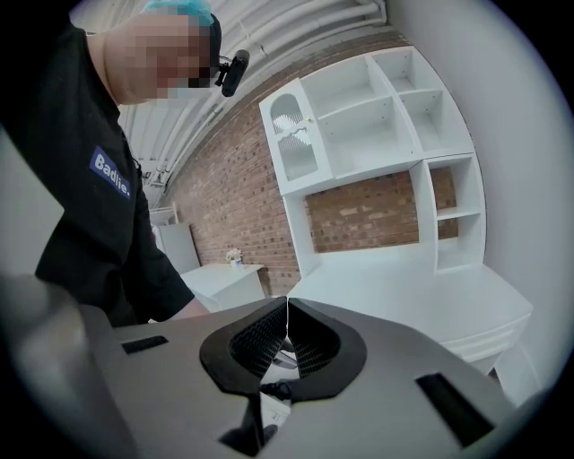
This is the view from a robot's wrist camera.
> How far does the spot at (277, 305) lie from the point of view of this shot? Roughly is fine. Spell it out.
ninety-six millimetres
> How far does the spot at (243, 283) lie from the point of view of this shot? Roughly is fine. Spell it out.
one thousand one hundred one millimetres
> How far does the spot at (306, 229) lie from the point of view of this shot? Roughly is fine. Spell it out.
nine hundred twelve millimetres
> How far does the spot at (192, 223) lie from the point of view of this shot? Roughly is fine. Spell it out.
two thousand one hundred twenty millimetres
> How far does the spot at (251, 333) lie from the point of view of this shot? Roughly is fine. Spell it out.
sixty-eight millimetres
> How far does the spot at (230, 153) lie from the point of view of this shot? Roughly is fine. Spell it out.
one thousand three hundred thirty millimetres
